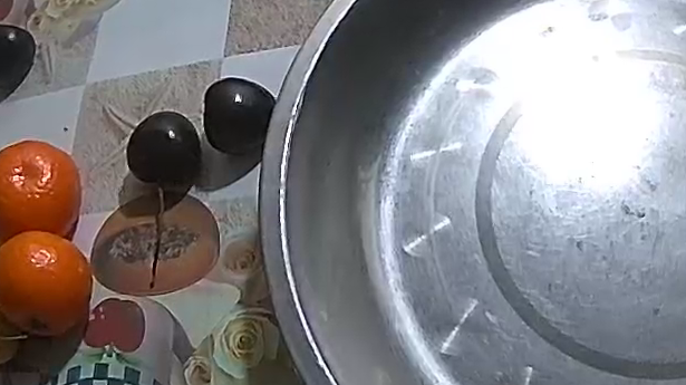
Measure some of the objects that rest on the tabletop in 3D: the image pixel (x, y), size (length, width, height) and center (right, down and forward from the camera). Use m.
- black plum: [163, 151], [0.027, 0.022, 0.017], [-0.065, -0.014, 0.245] m

